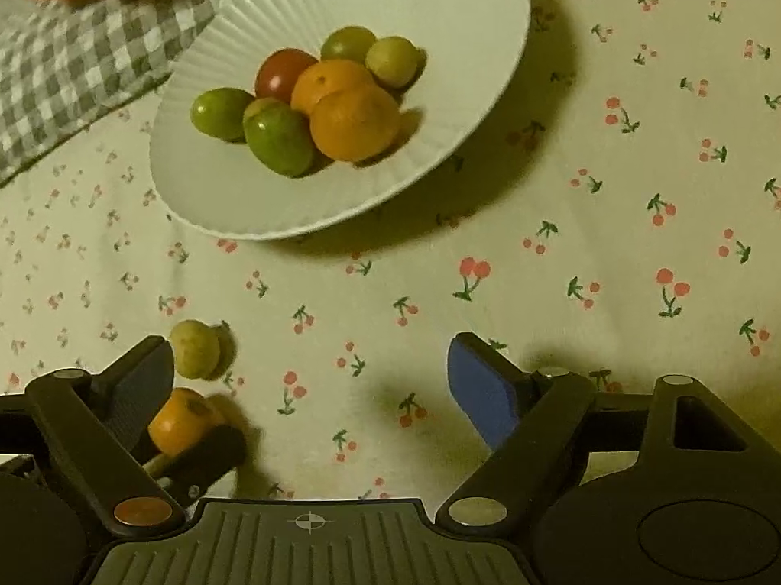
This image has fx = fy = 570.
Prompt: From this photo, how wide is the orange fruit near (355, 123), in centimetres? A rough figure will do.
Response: 4 centimetres

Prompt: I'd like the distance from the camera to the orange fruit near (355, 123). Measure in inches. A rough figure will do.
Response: 9 inches

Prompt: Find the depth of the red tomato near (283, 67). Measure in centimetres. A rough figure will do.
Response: 29 centimetres

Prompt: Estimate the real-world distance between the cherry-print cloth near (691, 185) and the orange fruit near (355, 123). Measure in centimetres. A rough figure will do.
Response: 14 centimetres

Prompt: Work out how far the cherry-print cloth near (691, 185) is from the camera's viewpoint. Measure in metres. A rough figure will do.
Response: 0.18 metres

